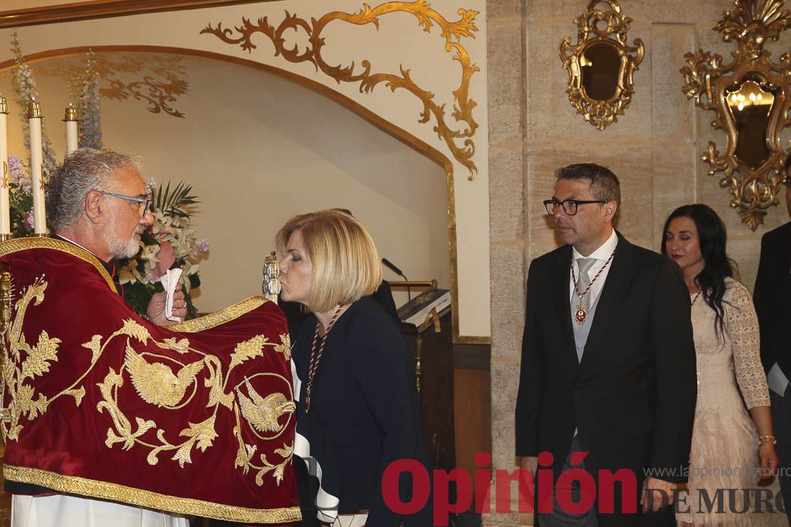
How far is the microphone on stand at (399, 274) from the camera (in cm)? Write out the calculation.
Edges: (382, 257), (410, 298)
Actual size: about 36.2 cm
Apparent size = sqrt((410 - 382)^2 + (298 - 257)^2) = 50 px
Focal length: about 820 px
Depth = focal length * actual size / apparent size = 820 * 36.2 / 50 = 593.7 cm
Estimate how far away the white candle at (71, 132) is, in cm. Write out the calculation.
Edges: (69, 104), (73, 152)
Actual size: about 17.5 cm
Apparent size = sqrt((73 - 69)^2 + (152 - 104)^2) = 48 px
Depth = focal length * actual size / apparent size = 820 * 17.5 / 48 = 299.0 cm
